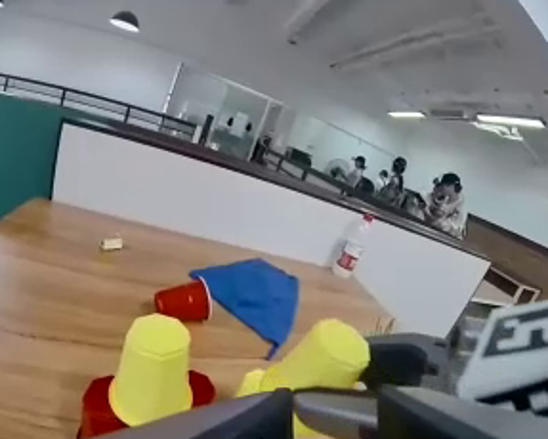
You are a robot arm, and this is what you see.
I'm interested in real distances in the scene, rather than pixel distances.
The distance of point (88, 130) from point (138, 231) is about 283 mm.
The distance from the camera to point (394, 121) is 5908 mm.
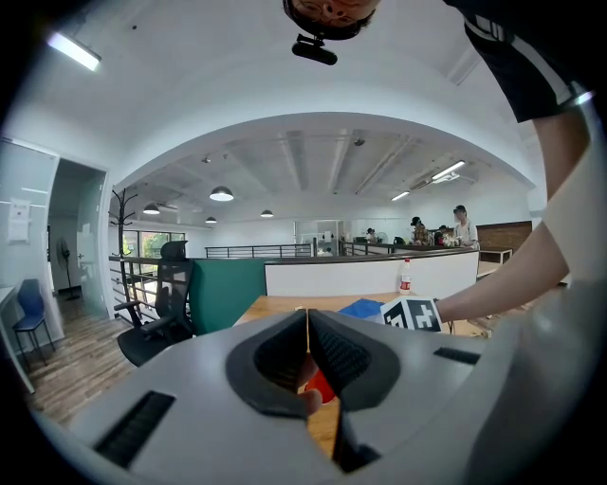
The distance of point (237, 310) from point (245, 134) is about 1490 mm.
The distance from the camera to point (252, 125) is 987 mm.
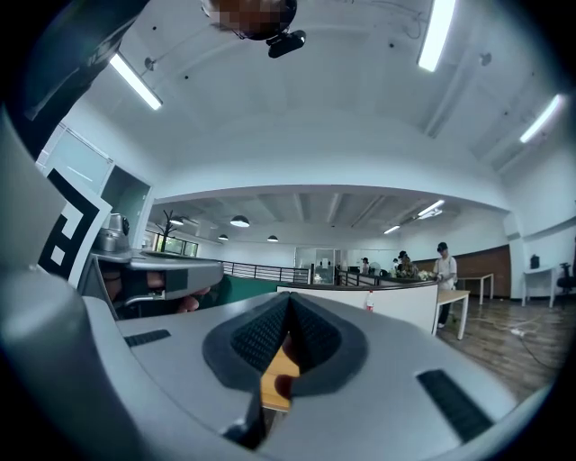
The distance of point (340, 299) from point (378, 138) is about 2262 mm.
The distance from the camera to point (189, 264) is 107 mm.
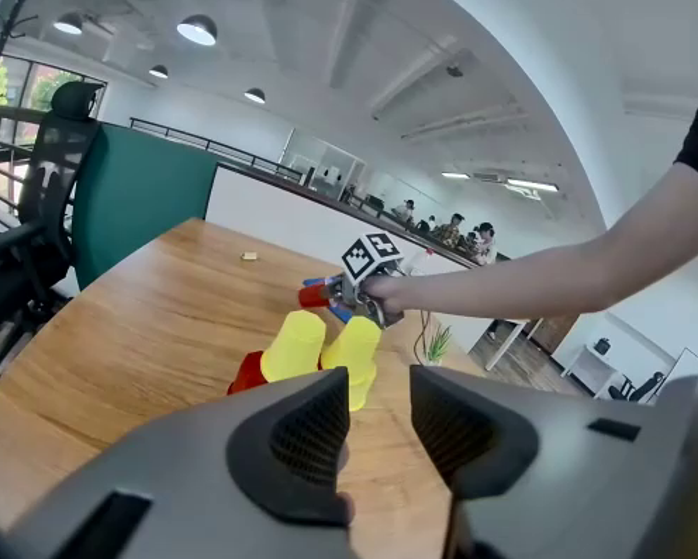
The distance of point (322, 95) from point (539, 141) is about 4737 mm.
The distance from the camera to point (179, 276) is 414 mm.
